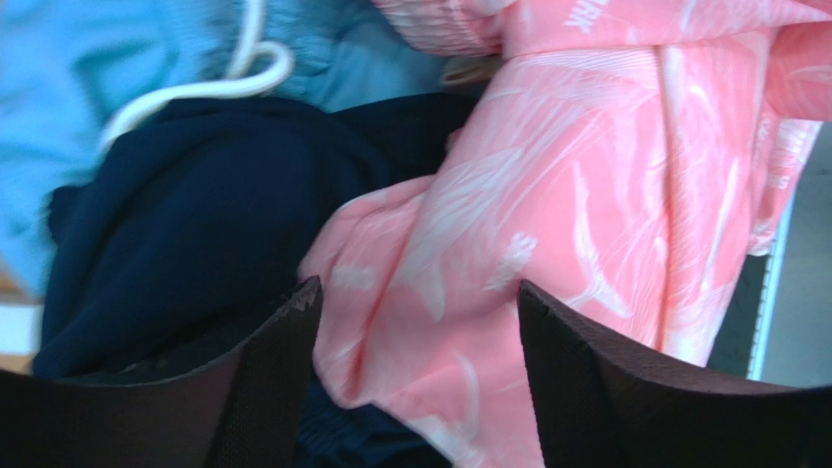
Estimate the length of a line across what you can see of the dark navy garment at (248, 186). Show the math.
True size ≈ 17.9 cm
Opposite edges: (49, 282), (442, 94)
Size in the image = √((442 - 49)² + (282 - 94)²) = 436 px
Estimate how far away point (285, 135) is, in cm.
15.3
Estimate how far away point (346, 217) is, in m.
0.16
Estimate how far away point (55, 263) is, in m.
0.13
